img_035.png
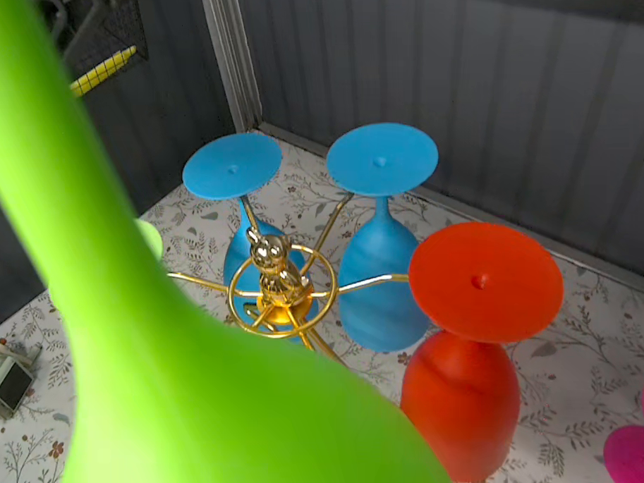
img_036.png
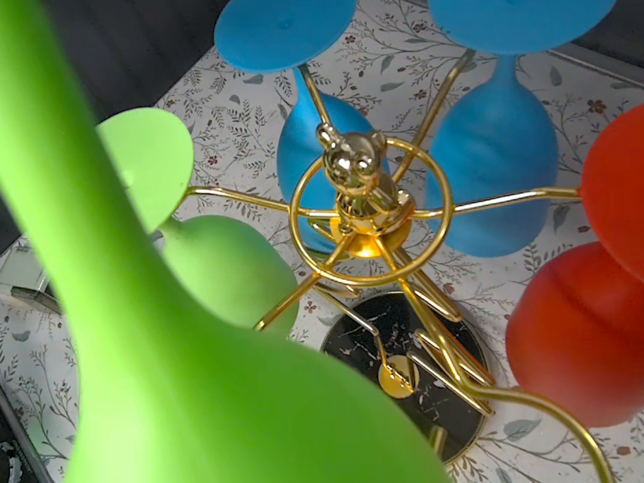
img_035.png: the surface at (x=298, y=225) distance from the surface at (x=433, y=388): 18.3 in
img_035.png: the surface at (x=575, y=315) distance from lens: 23.1 in
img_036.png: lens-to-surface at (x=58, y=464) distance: 19.0 in
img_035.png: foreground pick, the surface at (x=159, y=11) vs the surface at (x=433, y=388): the surface at (x=433, y=388)
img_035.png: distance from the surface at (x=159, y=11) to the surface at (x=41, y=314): 19.1 in
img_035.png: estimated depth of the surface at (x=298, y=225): 29.5 in
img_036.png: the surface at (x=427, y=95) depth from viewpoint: 23.4 in
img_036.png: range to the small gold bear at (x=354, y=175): 6.7 in
